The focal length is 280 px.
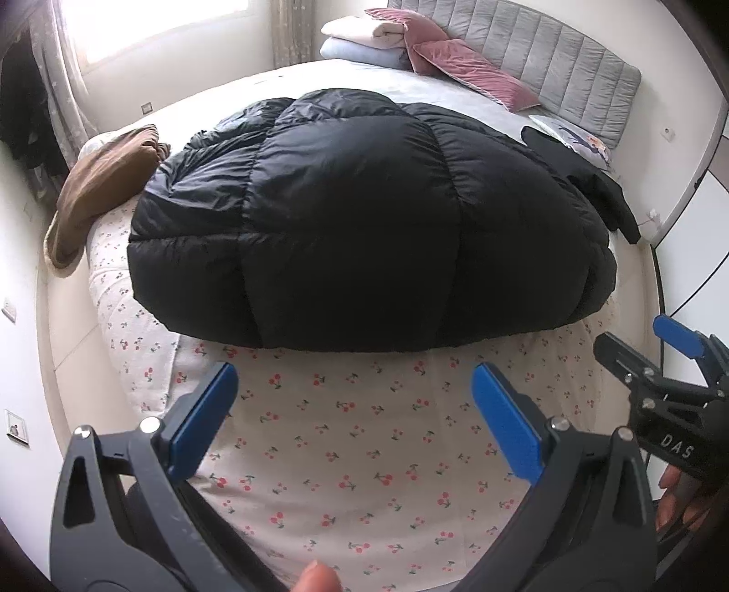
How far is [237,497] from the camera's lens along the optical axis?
7.68 inches

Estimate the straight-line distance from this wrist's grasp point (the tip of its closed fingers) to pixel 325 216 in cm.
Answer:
11.1

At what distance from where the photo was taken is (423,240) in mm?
201

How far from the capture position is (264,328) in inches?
8.95

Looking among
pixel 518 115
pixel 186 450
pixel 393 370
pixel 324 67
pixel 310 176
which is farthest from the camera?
pixel 324 67

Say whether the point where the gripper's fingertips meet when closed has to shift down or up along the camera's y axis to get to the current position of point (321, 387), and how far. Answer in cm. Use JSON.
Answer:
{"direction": "down", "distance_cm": 6.4}

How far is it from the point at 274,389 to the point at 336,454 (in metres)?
0.090

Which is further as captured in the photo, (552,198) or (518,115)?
(518,115)

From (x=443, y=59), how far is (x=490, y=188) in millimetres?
1429

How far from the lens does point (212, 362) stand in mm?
271

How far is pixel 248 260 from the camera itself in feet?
0.657

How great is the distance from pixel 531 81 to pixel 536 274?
1.640 metres

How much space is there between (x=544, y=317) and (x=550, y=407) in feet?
0.418

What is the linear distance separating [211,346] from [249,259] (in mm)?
145

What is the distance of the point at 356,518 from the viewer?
194 mm

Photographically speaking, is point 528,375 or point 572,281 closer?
point 572,281

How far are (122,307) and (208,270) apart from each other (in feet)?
0.798

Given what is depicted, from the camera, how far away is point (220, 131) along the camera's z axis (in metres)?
0.262

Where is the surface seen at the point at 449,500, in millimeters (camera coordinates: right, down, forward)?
(94, 210, 209)

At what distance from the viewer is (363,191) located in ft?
0.635

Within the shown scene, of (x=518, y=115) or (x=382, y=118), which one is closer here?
(x=382, y=118)

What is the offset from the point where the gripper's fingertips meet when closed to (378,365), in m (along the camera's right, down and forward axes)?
(0.025, 0.046, 0.160)

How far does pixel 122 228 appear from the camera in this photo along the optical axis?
395mm

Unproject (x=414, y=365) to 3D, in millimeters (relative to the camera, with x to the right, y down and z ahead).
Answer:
(66, 84, 297)

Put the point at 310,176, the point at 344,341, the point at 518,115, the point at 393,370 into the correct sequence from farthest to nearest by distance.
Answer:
1. the point at 518,115
2. the point at 393,370
3. the point at 344,341
4. the point at 310,176

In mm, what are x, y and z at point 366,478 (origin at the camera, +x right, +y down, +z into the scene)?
(11, 179, 221)

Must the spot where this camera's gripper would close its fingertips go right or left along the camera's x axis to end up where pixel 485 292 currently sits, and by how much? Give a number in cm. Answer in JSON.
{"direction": "right", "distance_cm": 11.3}
